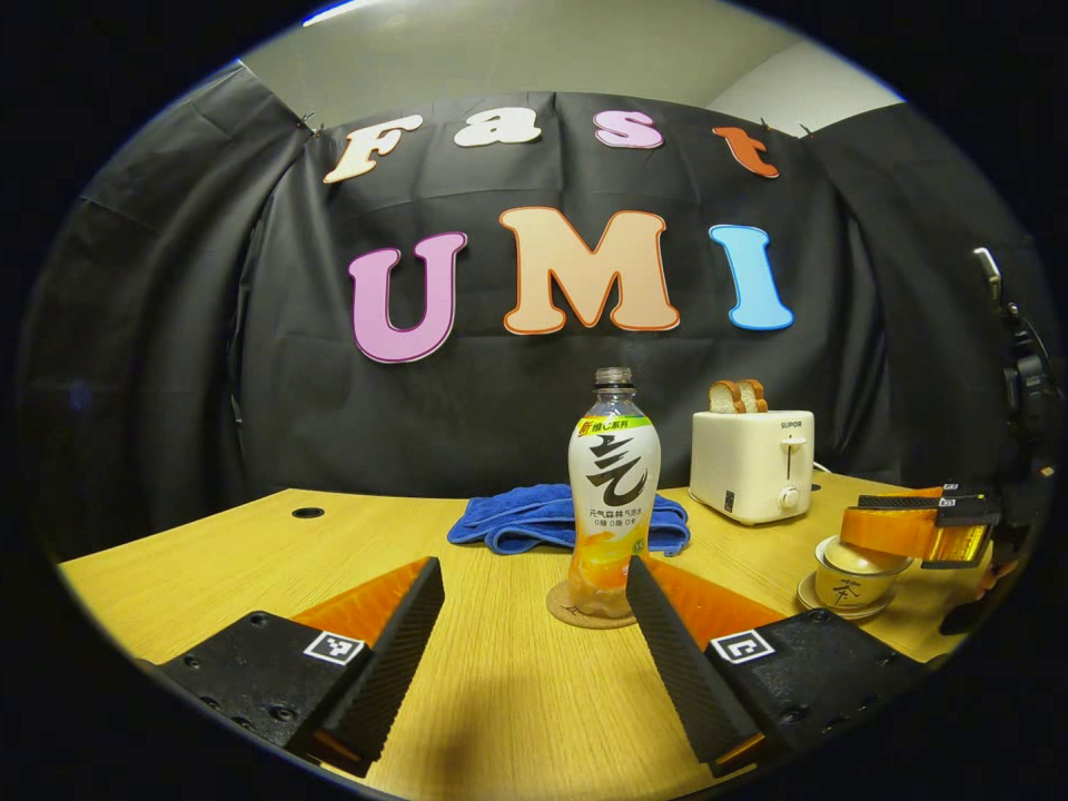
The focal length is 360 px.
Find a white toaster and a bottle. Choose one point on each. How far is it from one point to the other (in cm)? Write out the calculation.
White toaster: pixel (752, 448), depth ≈ 40.8 cm
Bottle: pixel (613, 446), depth ≈ 21.7 cm
Offset in the image plane ≈ 23.7 cm
Depth offset = 40.8 - 21.7 = 19.1 cm
Straight-line distance = √(offset in the image plane² + depth offset²) = √(23.7² + 19.1²) = 30.4 cm
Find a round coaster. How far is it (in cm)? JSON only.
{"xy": [564, 610], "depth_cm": 23.2}
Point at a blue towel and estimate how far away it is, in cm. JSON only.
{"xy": [520, 518], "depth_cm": 40.0}
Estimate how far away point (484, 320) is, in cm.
73.8
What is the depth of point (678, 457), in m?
0.721
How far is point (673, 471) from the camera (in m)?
0.721
